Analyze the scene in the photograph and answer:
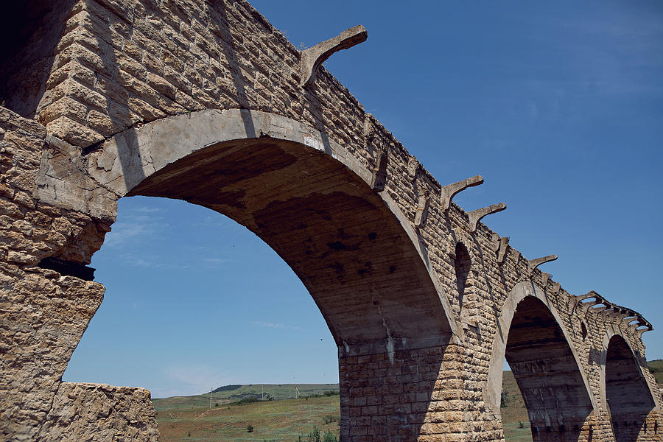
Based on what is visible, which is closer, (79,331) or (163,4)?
(79,331)

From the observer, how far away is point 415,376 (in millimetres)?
8555

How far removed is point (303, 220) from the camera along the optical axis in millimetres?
7859

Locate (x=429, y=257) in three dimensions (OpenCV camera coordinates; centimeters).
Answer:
(160, 60, 843)

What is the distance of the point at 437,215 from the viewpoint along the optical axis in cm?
911

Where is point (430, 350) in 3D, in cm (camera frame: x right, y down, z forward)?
(166, 216, 862)

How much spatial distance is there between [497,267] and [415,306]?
3486mm

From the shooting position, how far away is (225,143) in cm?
461

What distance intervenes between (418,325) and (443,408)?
1360mm

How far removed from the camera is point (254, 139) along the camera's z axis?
504 cm

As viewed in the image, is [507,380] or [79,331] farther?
[507,380]

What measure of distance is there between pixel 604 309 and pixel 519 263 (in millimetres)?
8263

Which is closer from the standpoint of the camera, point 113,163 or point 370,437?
point 113,163

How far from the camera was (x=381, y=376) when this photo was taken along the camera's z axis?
8.79 m

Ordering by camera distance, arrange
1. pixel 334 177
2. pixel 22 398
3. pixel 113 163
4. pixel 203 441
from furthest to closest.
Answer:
1. pixel 203 441
2. pixel 334 177
3. pixel 113 163
4. pixel 22 398

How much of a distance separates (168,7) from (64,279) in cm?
254

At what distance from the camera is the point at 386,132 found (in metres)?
7.89

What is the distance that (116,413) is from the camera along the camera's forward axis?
310cm

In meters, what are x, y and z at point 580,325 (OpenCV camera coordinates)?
(7.87, 3.31, 16.27)

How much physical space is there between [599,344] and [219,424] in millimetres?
17643

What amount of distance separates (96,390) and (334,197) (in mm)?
4665

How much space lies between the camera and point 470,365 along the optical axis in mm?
8656

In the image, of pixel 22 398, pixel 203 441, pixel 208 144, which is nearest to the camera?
pixel 22 398
